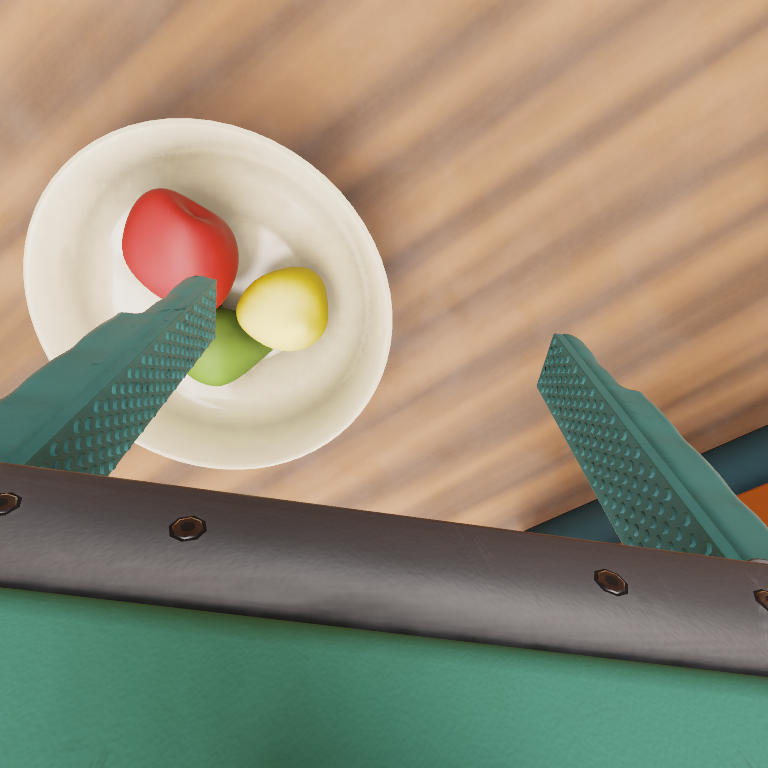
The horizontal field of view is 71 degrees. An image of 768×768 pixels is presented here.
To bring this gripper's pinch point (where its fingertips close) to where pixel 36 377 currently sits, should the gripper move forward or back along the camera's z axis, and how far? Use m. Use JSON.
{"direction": "back", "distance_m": 0.091}

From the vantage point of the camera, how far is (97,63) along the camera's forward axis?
24.7cm

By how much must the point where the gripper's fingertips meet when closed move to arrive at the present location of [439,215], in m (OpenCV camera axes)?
(0.029, -0.068, 0.069)

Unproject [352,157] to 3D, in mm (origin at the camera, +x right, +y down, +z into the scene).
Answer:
(-16, -112, 264)

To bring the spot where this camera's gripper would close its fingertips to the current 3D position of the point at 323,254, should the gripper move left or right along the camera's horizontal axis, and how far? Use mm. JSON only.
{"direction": "left", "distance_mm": 31}

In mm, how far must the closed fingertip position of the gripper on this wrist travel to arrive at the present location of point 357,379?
72

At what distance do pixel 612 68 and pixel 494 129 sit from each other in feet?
0.190

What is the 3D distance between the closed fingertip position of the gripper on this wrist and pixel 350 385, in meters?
0.078

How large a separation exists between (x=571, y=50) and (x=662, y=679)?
0.871 ft

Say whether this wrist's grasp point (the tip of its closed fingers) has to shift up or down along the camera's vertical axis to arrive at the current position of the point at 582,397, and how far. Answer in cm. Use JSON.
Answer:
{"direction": "down", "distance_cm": 2.3}

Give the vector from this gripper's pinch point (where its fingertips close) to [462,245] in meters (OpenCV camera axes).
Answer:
(0.042, -0.054, 0.075)

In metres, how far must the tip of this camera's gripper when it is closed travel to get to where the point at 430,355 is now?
0.107

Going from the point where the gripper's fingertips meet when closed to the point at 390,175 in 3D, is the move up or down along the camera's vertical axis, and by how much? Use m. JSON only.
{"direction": "up", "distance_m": 0.086}

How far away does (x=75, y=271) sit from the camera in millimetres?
262

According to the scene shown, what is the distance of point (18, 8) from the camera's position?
23.8 centimetres

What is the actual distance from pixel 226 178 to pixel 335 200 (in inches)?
2.56

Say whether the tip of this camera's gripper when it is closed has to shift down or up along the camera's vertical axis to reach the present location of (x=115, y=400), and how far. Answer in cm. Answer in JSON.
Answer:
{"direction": "down", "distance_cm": 2.3}

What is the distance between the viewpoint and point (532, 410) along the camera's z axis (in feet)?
1.072

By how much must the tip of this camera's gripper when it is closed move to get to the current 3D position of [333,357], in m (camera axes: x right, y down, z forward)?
(-0.028, 0.004, 0.087)

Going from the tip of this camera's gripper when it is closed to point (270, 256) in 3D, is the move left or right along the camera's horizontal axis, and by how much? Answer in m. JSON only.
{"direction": "left", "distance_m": 0.059}
